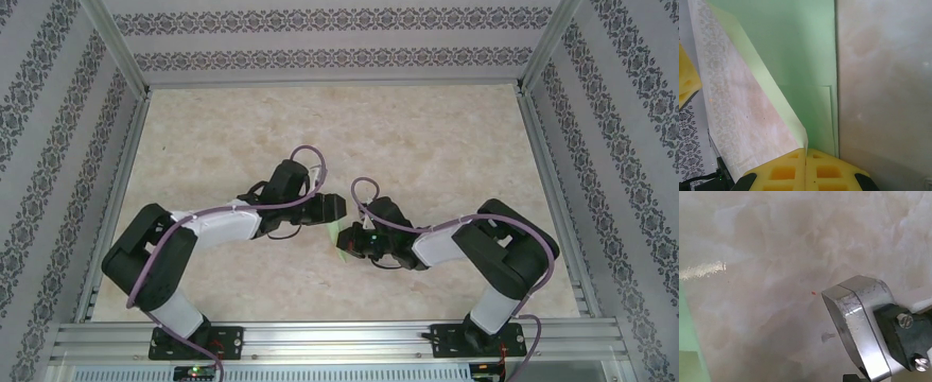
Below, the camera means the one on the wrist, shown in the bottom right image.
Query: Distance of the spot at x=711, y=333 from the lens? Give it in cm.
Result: Looking through the camera, the spot at x=711, y=333 is about 15.0 centimeters away.
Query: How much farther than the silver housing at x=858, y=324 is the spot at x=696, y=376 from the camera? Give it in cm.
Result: The range offset of the spot at x=696, y=376 beyond the silver housing at x=858, y=324 is 2.1 centimeters.
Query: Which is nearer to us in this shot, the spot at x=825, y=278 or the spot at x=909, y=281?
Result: Of the spot at x=909, y=281 and the spot at x=825, y=278, the one nearer the lens is the spot at x=825, y=278.
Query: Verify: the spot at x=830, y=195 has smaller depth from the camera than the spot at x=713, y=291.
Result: no
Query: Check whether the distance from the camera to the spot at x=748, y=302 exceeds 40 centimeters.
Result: no
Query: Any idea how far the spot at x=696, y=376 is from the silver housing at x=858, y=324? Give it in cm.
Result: distance from the spot at x=696, y=376 to the silver housing at x=858, y=324 is roughly 8.0 centimeters
